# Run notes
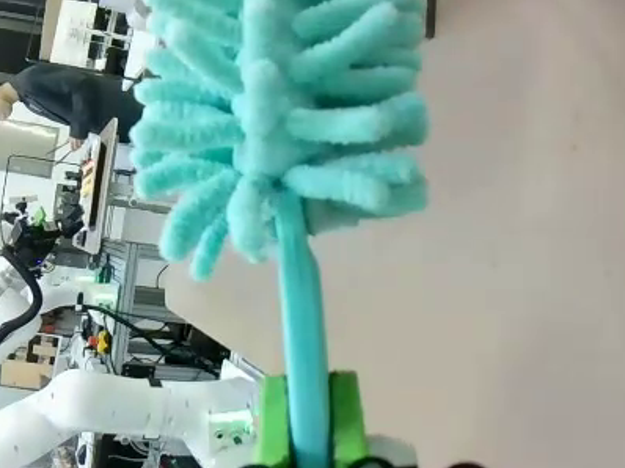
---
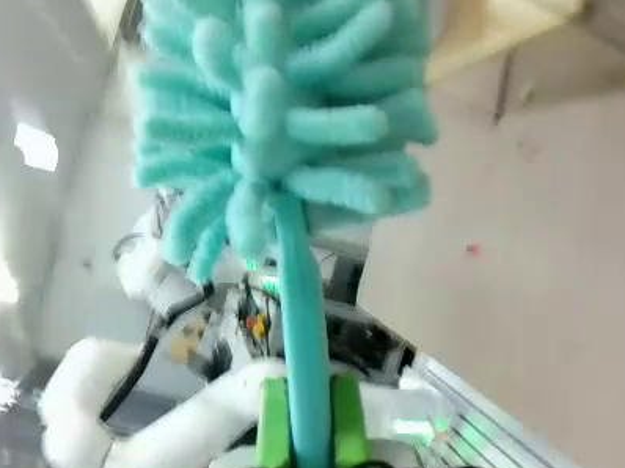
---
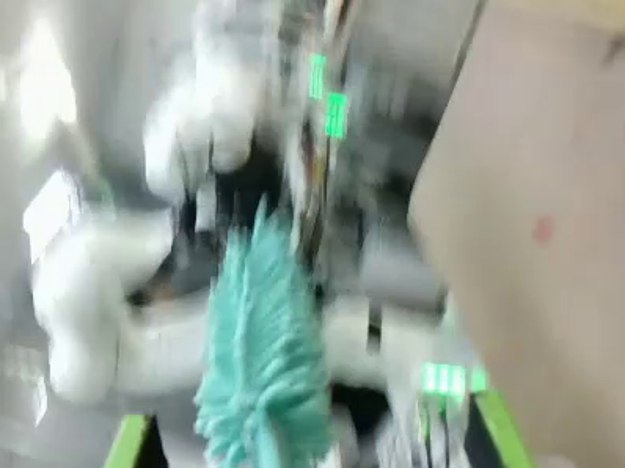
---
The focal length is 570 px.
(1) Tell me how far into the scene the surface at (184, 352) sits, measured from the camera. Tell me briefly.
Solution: Roughly 84.6 cm from the viewpoint.
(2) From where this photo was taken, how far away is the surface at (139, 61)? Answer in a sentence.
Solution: It's about 537.7 cm away.
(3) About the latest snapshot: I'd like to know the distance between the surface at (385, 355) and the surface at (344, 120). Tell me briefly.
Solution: Approximately 154.0 cm.
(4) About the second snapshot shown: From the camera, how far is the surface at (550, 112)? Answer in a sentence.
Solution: The surface at (550, 112) sits about 67.9 cm away.
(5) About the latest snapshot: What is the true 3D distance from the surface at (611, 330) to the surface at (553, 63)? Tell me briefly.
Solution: Best guess: 34.5 cm.
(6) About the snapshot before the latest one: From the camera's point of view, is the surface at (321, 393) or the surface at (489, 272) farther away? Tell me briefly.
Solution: Farther: the surface at (489, 272)
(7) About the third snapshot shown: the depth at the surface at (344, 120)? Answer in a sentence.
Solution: The depth is 228.1 cm.
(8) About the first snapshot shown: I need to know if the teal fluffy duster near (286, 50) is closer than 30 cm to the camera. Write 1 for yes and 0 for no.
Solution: 1
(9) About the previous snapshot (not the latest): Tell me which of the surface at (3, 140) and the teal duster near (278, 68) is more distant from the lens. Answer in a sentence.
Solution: The surface at (3, 140) is more distant.
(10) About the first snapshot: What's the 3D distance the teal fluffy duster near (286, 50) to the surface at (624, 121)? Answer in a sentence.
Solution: That's roughly 27.8 cm.
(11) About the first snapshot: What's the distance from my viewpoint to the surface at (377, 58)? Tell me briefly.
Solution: Roughly 14.0 cm.
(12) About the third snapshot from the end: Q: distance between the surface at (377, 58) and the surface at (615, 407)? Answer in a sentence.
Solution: I get 27.1 cm.
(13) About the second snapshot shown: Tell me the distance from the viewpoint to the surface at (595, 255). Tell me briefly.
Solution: Approximately 55.2 cm.
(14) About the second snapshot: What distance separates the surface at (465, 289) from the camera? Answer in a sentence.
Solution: I'd estimate 79.4 cm.
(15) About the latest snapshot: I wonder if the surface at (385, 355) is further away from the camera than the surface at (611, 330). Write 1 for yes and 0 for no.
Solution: 1
